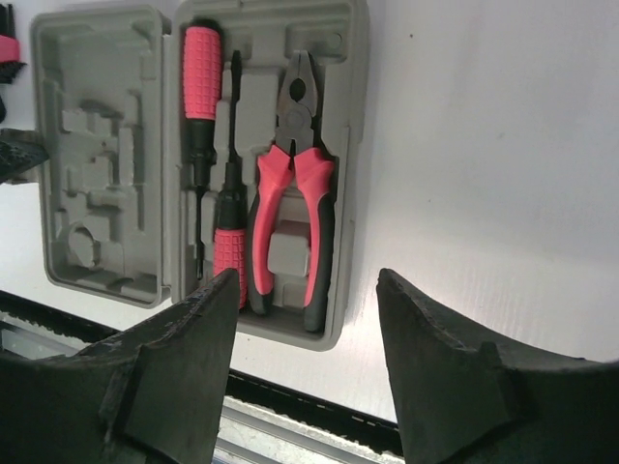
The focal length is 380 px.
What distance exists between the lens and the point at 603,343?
0.192 m

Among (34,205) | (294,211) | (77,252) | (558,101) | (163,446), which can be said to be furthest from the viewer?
(34,205)

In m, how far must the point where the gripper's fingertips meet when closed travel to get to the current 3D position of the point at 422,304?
0.057

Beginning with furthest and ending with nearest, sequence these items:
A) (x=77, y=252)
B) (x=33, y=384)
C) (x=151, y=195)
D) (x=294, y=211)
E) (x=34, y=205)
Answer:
(x=34, y=205) → (x=77, y=252) → (x=151, y=195) → (x=294, y=211) → (x=33, y=384)

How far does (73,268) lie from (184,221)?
133mm

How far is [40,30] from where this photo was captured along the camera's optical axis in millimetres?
275

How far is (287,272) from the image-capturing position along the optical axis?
0.232 metres

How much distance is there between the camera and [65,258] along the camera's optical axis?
0.314m

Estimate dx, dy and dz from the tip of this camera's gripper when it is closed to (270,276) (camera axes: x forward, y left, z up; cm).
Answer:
(9.1, 2.5, -1.2)

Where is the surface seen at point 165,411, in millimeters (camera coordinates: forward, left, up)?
(71, 28, -34)

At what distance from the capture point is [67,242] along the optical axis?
12.18 inches

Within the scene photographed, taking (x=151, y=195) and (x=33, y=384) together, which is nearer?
(x=33, y=384)

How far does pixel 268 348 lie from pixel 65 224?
0.196 m

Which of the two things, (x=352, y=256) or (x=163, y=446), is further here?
(x=352, y=256)

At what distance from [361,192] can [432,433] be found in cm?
15.9

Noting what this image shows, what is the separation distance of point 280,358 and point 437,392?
198 millimetres

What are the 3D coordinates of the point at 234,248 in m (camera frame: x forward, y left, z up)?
(0.239, 0.049, -0.011)

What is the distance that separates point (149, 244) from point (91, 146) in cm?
8.6

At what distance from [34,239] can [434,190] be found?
347 millimetres

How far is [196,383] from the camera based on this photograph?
0.297 feet

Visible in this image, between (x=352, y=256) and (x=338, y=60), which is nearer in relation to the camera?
(x=338, y=60)

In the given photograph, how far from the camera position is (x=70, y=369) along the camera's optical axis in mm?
43

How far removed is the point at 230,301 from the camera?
12.9 centimetres

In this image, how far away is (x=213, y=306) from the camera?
10.5 centimetres

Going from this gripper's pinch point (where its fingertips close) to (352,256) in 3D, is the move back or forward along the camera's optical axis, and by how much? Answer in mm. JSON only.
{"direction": "forward", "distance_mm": 83}

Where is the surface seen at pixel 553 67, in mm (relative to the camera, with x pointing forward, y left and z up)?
(183, -118, 81)

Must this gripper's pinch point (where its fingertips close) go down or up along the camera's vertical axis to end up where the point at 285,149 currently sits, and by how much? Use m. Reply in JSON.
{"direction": "up", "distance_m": 0.064}
